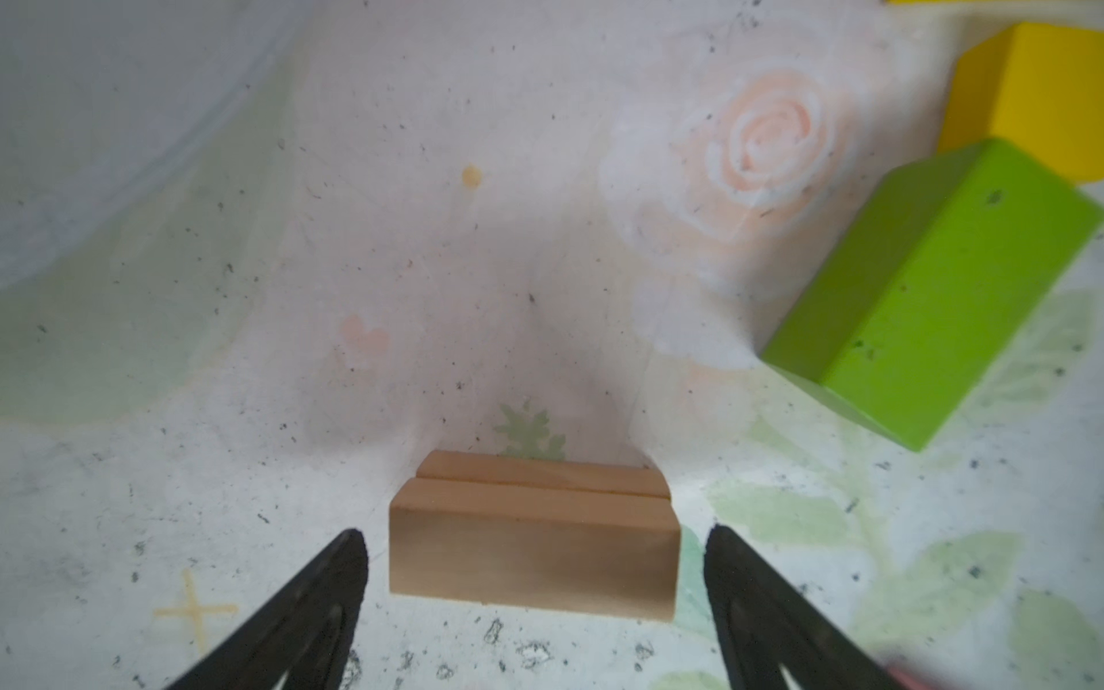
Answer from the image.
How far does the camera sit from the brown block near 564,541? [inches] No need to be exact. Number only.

4

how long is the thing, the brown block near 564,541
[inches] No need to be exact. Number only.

3

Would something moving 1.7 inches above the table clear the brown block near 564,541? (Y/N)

Y

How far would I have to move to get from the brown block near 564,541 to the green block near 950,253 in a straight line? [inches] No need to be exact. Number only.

4

